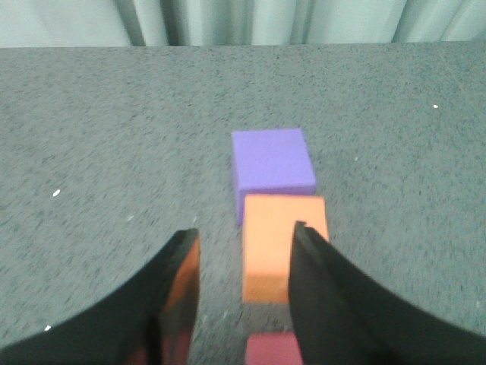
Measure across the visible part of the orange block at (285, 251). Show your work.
Physical size ≈ 8.1 cm
Edge pixels: (285, 303), (286, 195)
Size in pixels = √((286 − 285)² + (303 − 195)²) = 108 px
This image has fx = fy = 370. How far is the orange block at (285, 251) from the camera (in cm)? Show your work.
Depth = focal length × physical size / size in pixels = 370 × 8.1 / 108 = 27.8 cm
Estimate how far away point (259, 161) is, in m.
0.30
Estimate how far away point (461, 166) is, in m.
0.38
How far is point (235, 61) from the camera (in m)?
0.47
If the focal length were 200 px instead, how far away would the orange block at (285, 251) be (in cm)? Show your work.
Depth = focal length × physical size / size in pixels = 200 × 8.1 / 108 = 15.0 cm
